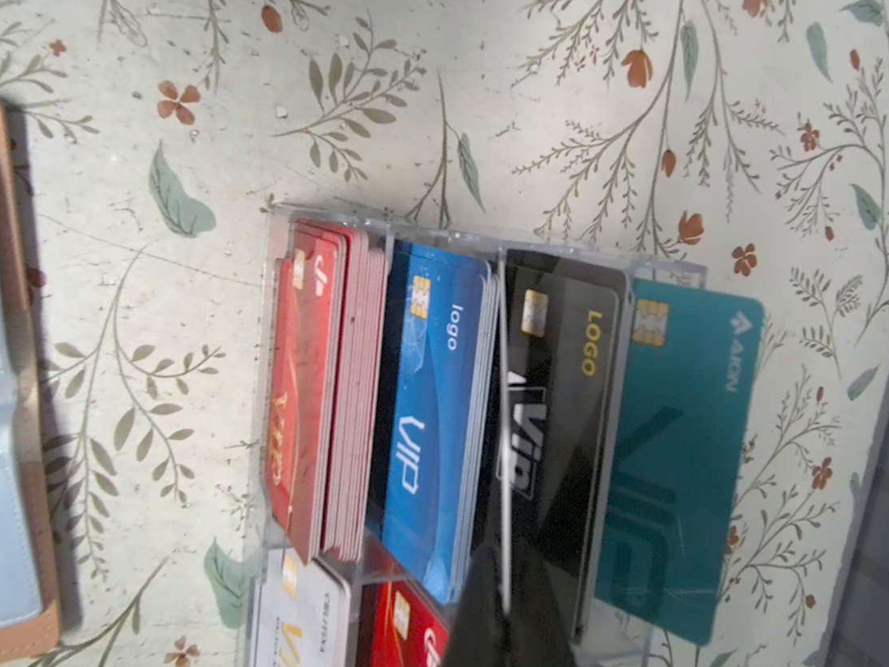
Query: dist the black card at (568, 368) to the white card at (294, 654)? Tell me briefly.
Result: approx 5.1 in
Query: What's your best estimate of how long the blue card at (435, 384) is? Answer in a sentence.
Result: That's around 3.5 in.
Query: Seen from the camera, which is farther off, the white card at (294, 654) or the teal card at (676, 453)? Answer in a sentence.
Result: The white card is farther.
